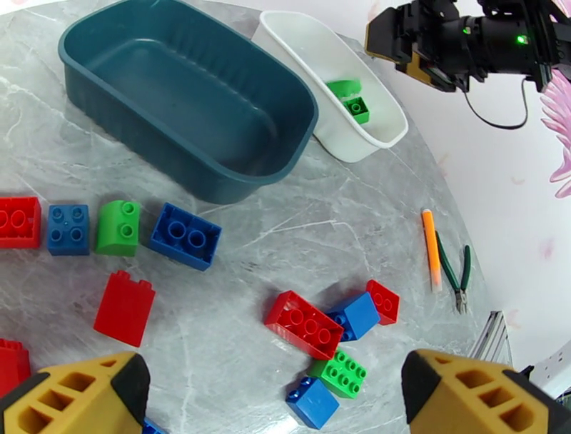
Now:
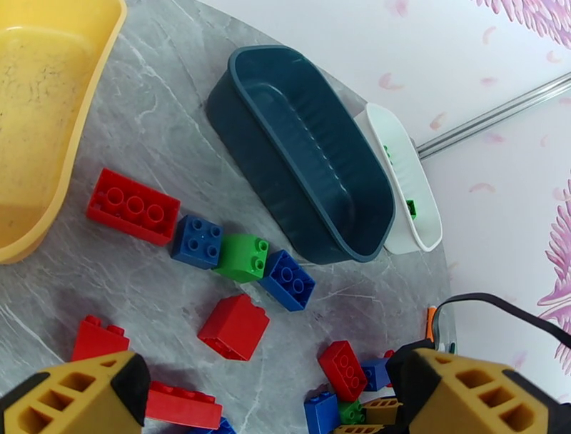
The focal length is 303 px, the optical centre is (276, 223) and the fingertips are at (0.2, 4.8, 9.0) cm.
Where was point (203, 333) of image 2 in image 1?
[95, 326]
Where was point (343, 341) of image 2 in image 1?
[288, 292]
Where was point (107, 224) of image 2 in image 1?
out of view
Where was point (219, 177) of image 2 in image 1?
[89, 153]
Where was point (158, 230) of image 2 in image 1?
[22, 234]
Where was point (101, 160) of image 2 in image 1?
out of view
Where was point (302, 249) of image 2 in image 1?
[201, 194]
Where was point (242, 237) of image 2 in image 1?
[108, 206]
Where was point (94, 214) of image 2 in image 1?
out of view
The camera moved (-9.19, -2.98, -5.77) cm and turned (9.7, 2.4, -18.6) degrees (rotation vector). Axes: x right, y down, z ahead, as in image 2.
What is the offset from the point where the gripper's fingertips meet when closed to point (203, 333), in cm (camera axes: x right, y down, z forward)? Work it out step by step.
Same point in image 1: (95, 326)
Lens distortion: too large to triangulate
Depth by eye ~ 20.6 cm
Right of the camera ~ -5.4 cm
Down from the camera ~ 8.1 cm
From the fingertips = (right, down, depth) - fingertips = (-5.4, 8.1, 20.6) - (0.2, 4.8, 9.0) = (-5.6, 3.3, 11.6) cm
Between the fingers? no
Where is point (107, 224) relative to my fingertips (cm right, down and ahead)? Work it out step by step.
Same point in image 1: out of view, so can't triangulate
Depth by eye ~ 18.2 cm
Right of the camera ~ -11.6 cm
Down from the camera ~ 0.1 cm
From the fingertips = (right, down, depth) - fingertips = (-11.6, 0.1, 18.2) - (0.2, 4.8, 9.0) = (-11.8, -4.7, 9.2) cm
Between the fingers? no
